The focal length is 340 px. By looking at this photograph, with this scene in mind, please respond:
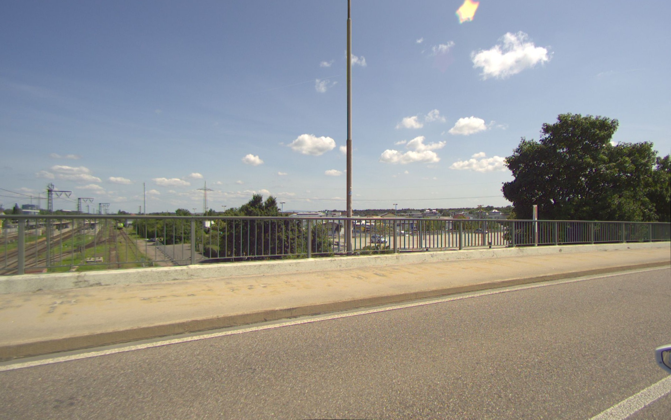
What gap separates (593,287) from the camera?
23.2 ft

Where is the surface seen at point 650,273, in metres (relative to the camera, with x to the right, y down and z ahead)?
(7.86, 1.48, 8.67)

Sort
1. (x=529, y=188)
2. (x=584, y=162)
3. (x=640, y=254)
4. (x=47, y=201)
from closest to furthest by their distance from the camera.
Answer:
(x=640, y=254) → (x=584, y=162) → (x=529, y=188) → (x=47, y=201)

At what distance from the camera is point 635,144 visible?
21297mm

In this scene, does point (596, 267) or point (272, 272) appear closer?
point (272, 272)

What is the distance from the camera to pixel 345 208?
875 cm

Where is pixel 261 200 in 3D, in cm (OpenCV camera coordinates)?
(-1072, -159, 4789)

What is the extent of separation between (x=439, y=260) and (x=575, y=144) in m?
18.6

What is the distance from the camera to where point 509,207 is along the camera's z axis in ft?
88.8

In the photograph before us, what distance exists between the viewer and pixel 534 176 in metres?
23.0

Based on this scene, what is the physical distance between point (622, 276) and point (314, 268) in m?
7.31

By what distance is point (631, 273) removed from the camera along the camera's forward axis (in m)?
8.64

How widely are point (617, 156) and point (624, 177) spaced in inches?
82.7

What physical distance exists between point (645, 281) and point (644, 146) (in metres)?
18.8

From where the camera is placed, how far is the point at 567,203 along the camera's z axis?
67.6ft

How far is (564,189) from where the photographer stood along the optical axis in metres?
22.2

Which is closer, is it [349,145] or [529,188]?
[349,145]

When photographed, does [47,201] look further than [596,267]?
Yes

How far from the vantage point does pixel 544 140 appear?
77.2 feet

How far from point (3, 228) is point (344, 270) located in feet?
19.4

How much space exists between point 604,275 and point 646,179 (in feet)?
62.5

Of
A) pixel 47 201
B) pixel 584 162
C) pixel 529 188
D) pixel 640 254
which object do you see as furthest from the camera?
pixel 47 201

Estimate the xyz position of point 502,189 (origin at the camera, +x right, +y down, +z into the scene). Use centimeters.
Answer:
(1211, -161, 2542)
